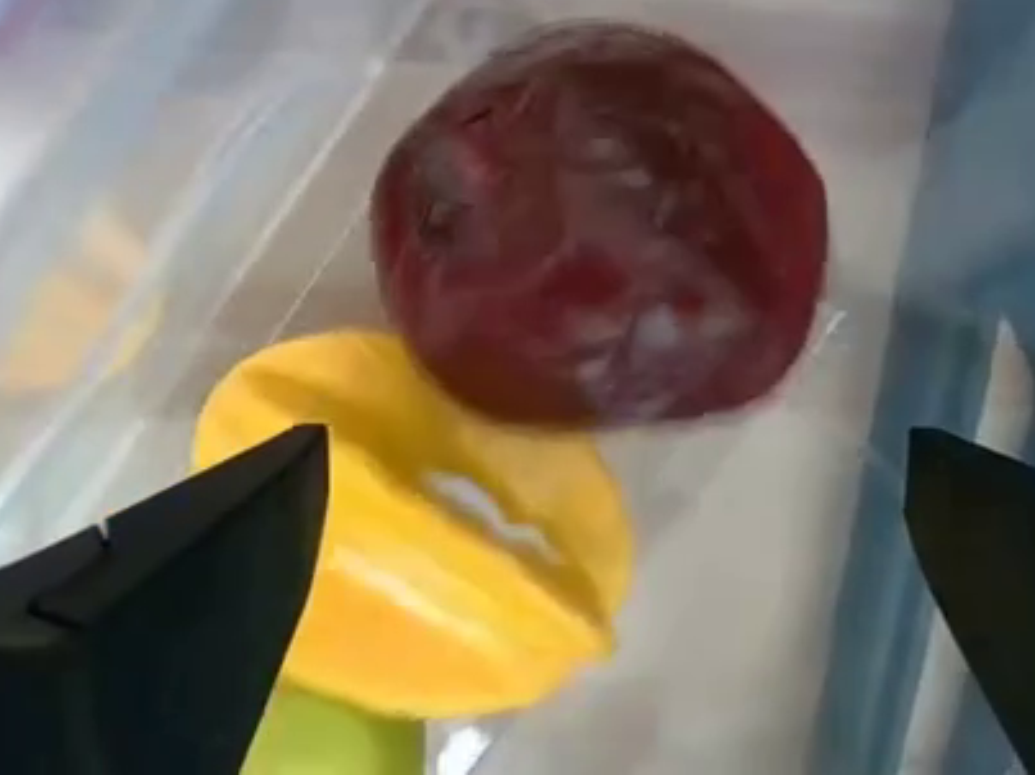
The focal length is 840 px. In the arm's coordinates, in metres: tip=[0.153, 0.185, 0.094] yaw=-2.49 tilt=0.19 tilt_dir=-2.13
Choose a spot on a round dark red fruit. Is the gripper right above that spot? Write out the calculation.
Round dark red fruit: at (604, 224)
Going straight down, the gripper lands at: (573, 378)
Offset right in the picture ≈ 0.004 m
Offset up in the picture ≈ 0.026 m
Picture right, in the arm's axes = (cos(yaw), sin(yaw)) = (cos(-2.49), sin(-2.49)) = (-0.795, -0.606)
Picture up, in the arm's axes = (-sin(yaw), cos(yaw)) = (0.606, -0.795)
Move = offset right × picture right + offset up × picture up = 0.004 × (-0.795, -0.606) + 0.026 × (0.606, -0.795) = (0.013, -0.023) m
Goal = tip + move = (0.153, 0.185) + (0.013, -0.023) = (0.166, 0.162) m
Distance to move = √(0.013² + (-0.023)²) = 0.026 m
Lined up (within 0.02 m)? 0.026 ≥ 0.02, so no
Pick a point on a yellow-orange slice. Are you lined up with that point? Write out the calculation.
Yellow-orange slice: at (466, 558)
Going straight down, the gripper lands at: (573, 378)
Offset right in the picture ≈ -0.017 m
Offset up in the picture ≈ -0.041 m
Picture right, in the arm's axes = (cos(yaw), sin(yaw)) = (cos(-2.49), sin(-2.49)) = (-0.795, -0.606)
Picture up, in the arm's axes = (-sin(yaw), cos(yaw)) = (0.606, -0.795)
Move = offset right × picture right + offset up × picture up = -0.017 × (-0.795, -0.606) + (-0.041) × (0.606, -0.795) = (-0.011, 0.043) m
Goal = tip + move = (0.153, 0.185) + (-0.011, 0.043) = (0.142, 0.228) m
Distance to move = √((-0.011)² + 0.043²) = 0.044 m
Lined up (within 0.02 m)? 0.044 ≥ 0.02, so no
